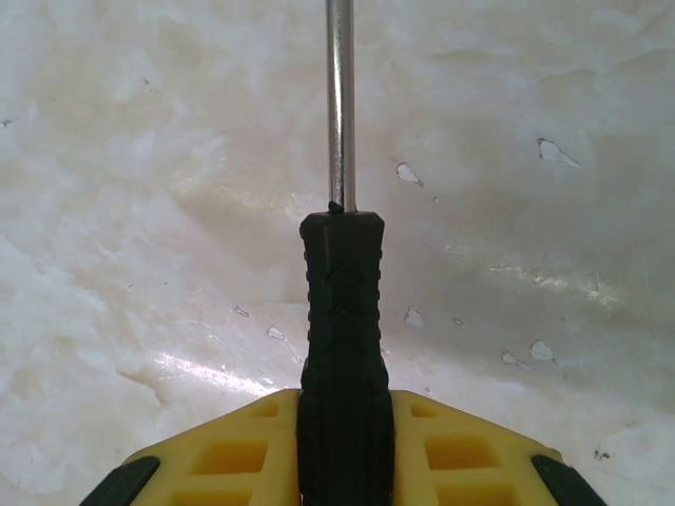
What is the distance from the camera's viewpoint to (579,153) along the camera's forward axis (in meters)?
0.147

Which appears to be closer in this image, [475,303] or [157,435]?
[475,303]

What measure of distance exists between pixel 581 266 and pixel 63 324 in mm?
214

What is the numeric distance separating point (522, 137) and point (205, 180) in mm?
123

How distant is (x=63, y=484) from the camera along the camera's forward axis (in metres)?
0.185

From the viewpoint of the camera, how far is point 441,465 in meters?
0.072

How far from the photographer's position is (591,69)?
0.145m

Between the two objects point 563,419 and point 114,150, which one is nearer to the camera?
point 563,419

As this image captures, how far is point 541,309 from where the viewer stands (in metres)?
0.151

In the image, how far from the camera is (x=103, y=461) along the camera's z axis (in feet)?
0.596

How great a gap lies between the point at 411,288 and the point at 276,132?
3.18 inches

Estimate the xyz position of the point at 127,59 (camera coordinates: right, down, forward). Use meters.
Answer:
(-0.088, -0.083, 0.172)

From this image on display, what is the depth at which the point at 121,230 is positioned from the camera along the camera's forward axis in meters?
0.176

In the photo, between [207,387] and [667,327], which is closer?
[667,327]

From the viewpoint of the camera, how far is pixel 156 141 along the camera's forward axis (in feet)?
0.563

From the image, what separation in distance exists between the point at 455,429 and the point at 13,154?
0.212m

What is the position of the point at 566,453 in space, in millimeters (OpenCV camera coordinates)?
(85, 73, 152)
